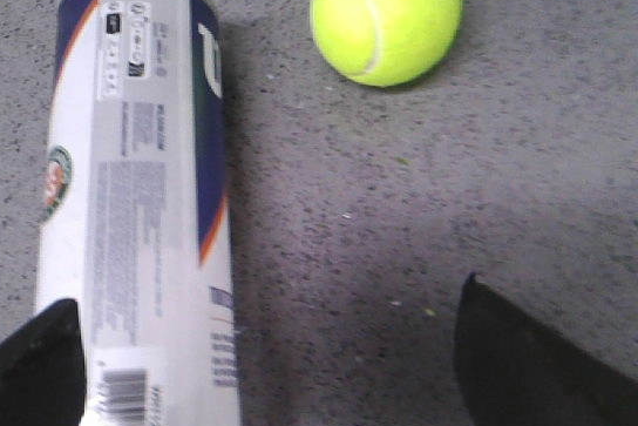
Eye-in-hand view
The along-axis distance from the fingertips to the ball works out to 15.4cm.
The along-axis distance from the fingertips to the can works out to 8.8cm.
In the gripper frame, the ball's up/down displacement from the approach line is 5.4cm up.
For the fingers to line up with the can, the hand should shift 4.7cm left.
